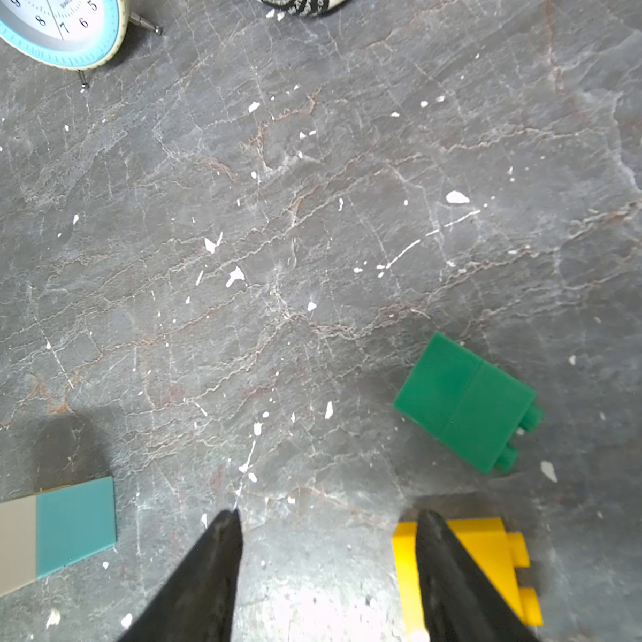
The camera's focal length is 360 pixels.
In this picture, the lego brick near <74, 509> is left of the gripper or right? Left, as far as I can tell.
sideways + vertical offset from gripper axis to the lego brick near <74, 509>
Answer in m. You'd move 0.124 m to the left and 0.065 m down.
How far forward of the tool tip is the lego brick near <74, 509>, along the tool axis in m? Approx. 0.053 m.
